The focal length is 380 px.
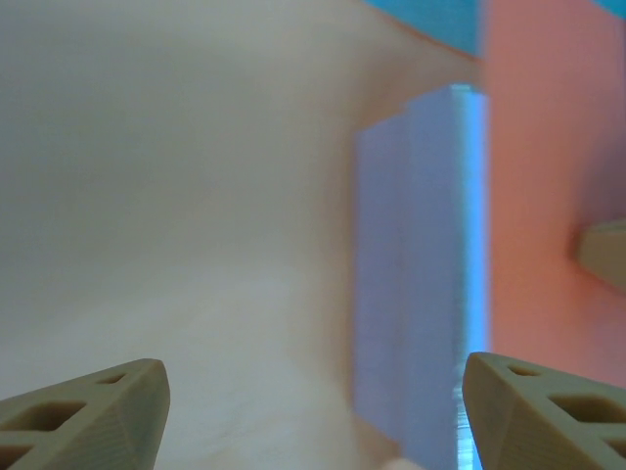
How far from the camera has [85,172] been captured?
13.9 centimetres

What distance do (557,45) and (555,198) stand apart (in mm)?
70

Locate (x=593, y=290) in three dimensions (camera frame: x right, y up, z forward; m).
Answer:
(0.136, -0.028, 0.181)

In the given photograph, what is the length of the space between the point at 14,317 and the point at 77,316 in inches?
0.73

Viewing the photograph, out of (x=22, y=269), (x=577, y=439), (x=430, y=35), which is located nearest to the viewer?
(x=577, y=439)

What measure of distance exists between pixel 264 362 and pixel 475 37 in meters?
0.248

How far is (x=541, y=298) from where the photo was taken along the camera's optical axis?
164mm

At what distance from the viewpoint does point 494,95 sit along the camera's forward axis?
0.152 metres

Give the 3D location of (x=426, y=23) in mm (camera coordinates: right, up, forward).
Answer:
(73, 129, 233)

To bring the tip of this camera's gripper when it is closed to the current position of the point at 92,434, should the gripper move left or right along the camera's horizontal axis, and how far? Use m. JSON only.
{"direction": "left", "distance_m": 0.038}

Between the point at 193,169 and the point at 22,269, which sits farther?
the point at 193,169

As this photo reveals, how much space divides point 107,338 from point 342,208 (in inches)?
4.73

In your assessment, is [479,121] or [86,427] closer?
[86,427]

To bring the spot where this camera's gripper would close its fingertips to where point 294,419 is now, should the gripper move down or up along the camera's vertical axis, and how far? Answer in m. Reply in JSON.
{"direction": "down", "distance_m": 0.054}

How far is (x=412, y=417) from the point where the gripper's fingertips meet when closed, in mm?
85

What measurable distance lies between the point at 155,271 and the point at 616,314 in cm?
21.9

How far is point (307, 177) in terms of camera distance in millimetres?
187

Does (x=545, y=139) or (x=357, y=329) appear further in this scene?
(x=357, y=329)

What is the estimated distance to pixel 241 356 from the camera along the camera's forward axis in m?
0.167

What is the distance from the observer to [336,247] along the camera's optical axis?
19.5 centimetres

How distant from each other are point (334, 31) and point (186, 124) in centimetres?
9.6

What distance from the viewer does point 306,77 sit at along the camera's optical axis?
0.616ft

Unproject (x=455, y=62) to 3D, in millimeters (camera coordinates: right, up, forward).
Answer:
(95, 110, 245)

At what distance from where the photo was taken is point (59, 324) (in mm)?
134

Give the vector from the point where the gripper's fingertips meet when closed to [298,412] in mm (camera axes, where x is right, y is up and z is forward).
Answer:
(-6, -52, 87)

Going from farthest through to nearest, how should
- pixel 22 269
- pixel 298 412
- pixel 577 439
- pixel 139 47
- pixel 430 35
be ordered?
1. pixel 430 35
2. pixel 298 412
3. pixel 139 47
4. pixel 22 269
5. pixel 577 439

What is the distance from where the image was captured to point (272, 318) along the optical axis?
0.575 ft
